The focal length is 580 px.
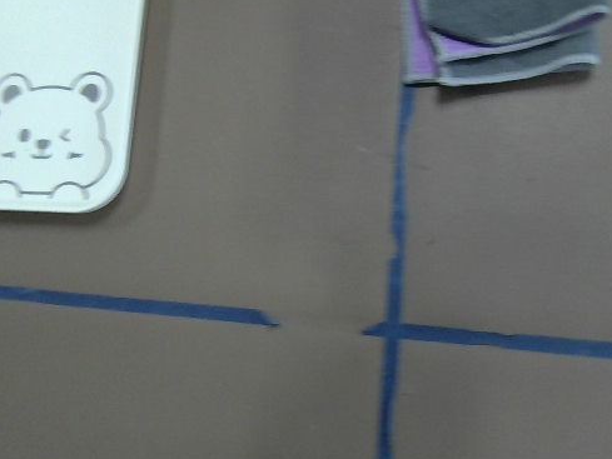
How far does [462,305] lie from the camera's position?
14.04 inches

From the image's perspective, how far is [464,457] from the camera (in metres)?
0.342

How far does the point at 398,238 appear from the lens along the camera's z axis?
0.372 metres

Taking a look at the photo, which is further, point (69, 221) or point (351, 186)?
point (69, 221)

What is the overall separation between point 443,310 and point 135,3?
320 millimetres

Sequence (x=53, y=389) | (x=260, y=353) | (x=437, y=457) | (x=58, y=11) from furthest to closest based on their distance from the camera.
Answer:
(x=58, y=11) → (x=53, y=389) → (x=260, y=353) → (x=437, y=457)

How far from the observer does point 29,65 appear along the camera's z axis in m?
0.453

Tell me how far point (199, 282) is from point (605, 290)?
0.257 metres

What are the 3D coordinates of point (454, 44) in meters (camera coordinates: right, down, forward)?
(0.097, -0.120, 0.373)

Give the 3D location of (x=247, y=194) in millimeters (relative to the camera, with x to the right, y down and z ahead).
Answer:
(-40, -24, 399)

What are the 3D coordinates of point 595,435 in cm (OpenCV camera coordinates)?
(16.7, 11.9, 32.9)

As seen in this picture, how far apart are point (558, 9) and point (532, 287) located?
0.173 m

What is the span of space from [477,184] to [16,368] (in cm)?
34.1

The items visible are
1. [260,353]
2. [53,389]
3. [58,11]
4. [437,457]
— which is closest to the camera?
[437,457]

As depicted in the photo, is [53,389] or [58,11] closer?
[53,389]

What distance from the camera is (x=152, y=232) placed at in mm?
409

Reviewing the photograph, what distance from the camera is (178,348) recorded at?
0.390 meters

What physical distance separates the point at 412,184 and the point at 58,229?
10.05 inches

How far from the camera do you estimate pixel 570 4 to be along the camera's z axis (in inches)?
13.90

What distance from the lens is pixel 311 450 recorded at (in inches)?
14.21

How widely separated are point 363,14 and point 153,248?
220 millimetres

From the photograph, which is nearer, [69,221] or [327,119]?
[327,119]

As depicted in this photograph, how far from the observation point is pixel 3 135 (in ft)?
1.465
